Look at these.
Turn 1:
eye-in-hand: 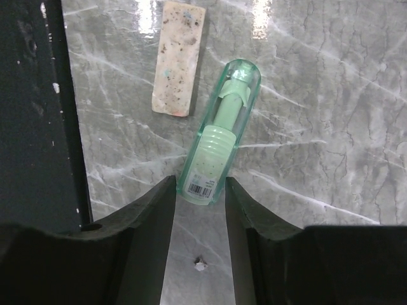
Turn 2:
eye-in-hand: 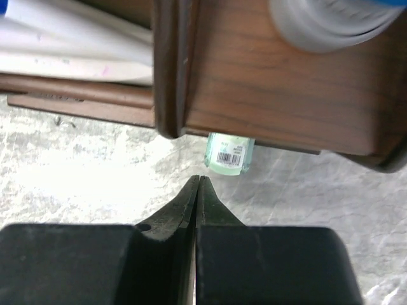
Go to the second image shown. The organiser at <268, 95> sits 8 cm from the gripper's fingertips.
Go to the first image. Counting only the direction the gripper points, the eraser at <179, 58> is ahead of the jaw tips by 3 cm.
